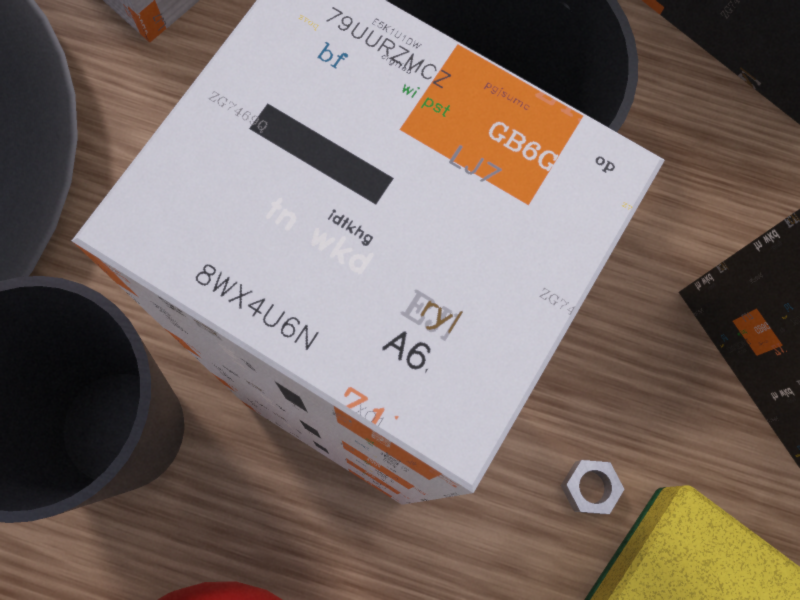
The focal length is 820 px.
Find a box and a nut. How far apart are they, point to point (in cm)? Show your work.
Box: pixel (370, 235), depth: about 12.8 cm
Nut: pixel (608, 480), depth: about 31.7 cm
Offset in the image plane: about 11.6 cm
Depth offset = 31.7 - 12.8 = 18.9 cm
Total distance = sqrt(offset in the image plane^2 + depth offset^2) = sqrt(11.6^2 + 18.9^2) = 22.2 cm
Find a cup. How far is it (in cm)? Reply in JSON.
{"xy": [76, 401], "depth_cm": 31.9}
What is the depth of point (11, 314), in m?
0.249
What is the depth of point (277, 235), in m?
0.128
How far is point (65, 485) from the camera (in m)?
0.284
